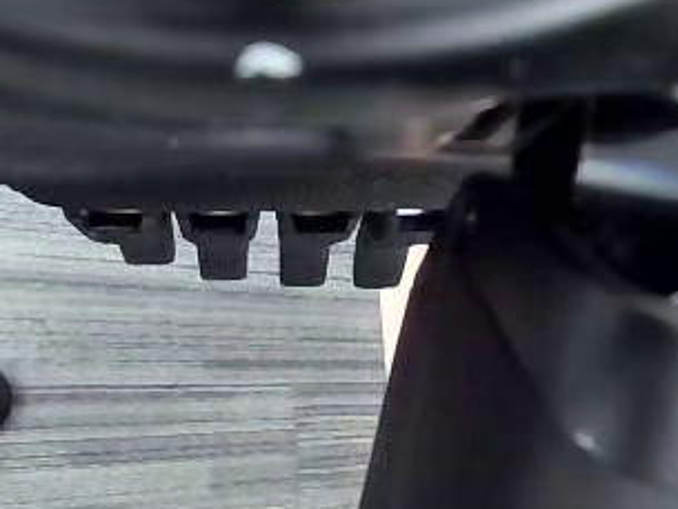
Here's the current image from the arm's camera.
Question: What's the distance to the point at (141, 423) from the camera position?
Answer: Around 56.4 cm.

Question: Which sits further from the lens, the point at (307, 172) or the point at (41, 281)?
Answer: The point at (41, 281) is the farther one.

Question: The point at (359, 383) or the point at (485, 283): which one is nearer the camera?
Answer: The point at (485, 283) is in front.

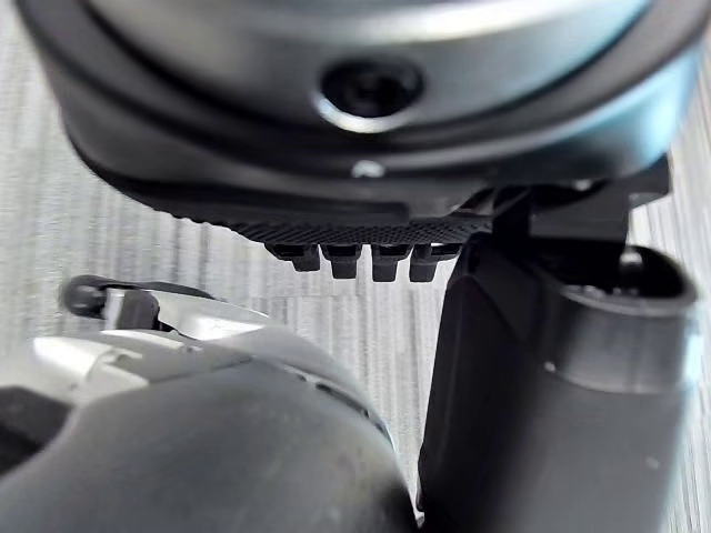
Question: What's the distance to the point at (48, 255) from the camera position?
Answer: Around 48.0 cm.

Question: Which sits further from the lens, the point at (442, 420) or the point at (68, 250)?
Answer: The point at (68, 250) is the farther one.

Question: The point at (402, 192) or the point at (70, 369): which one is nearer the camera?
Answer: The point at (402, 192) is in front.

